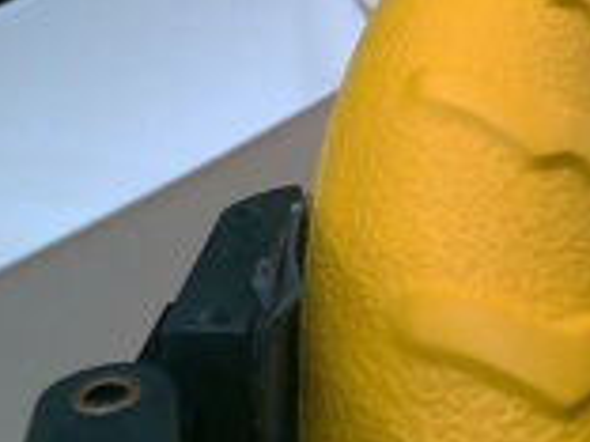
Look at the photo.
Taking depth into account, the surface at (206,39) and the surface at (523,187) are 37.9 cm apart.
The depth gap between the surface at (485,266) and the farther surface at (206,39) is 36.5 cm.
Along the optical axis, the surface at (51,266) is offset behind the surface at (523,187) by 20.0 cm.
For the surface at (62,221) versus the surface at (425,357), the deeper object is the surface at (62,221).
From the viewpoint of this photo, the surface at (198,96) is 45.3 cm away.
